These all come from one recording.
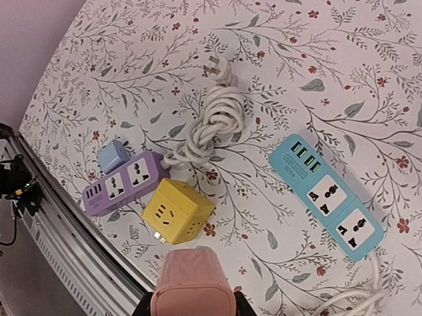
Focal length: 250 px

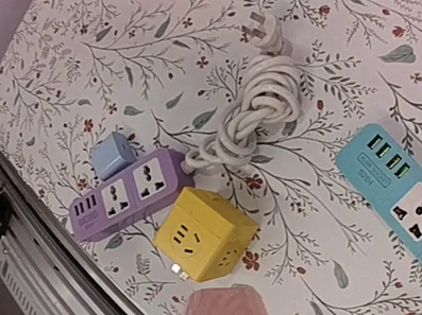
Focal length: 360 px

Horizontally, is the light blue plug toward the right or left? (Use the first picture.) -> Left
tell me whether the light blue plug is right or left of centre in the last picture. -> Left
